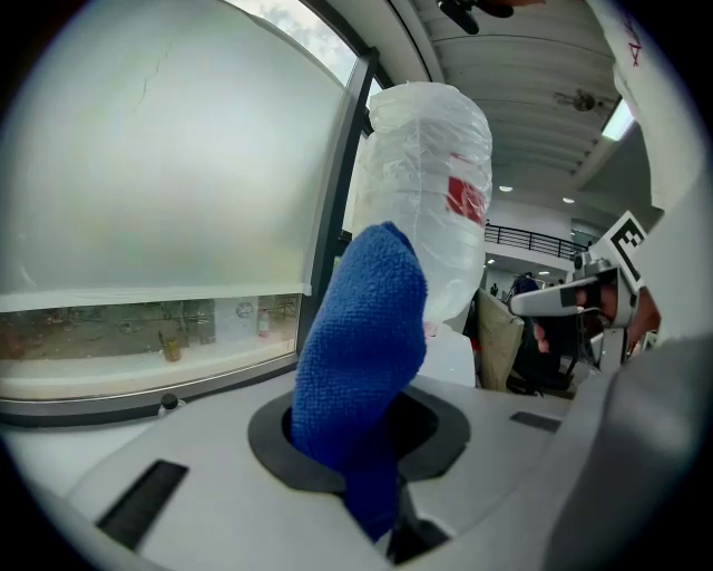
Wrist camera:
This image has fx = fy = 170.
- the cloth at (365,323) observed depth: 5.8 cm
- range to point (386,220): 22.8 cm
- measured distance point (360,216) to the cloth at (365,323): 23.6 cm
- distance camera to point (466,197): 20.2 cm
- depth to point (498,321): 81.8 cm
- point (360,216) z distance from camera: 25.9 cm
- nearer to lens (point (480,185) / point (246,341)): point (480,185)
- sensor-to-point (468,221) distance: 20.9 cm
